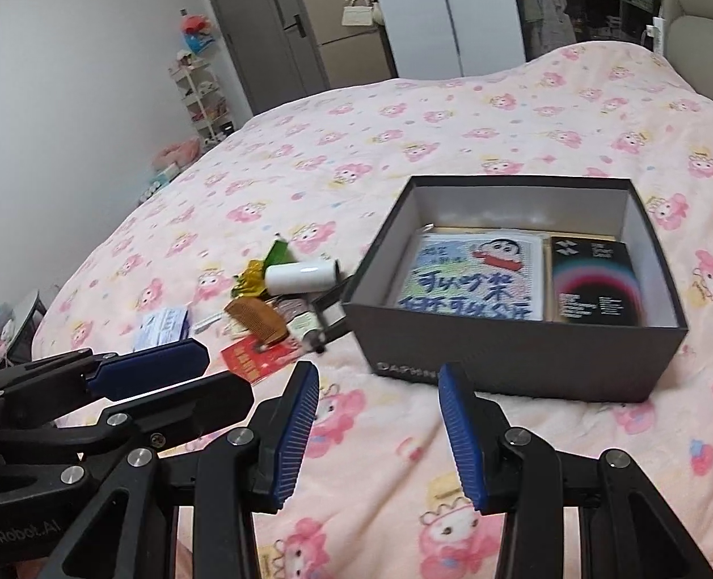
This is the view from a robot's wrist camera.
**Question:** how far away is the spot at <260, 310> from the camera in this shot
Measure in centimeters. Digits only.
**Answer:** 48.6

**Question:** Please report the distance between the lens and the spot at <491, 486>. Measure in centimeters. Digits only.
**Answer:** 6.5

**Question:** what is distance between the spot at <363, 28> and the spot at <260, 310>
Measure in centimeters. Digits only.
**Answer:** 205.7

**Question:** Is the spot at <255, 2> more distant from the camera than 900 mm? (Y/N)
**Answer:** Y

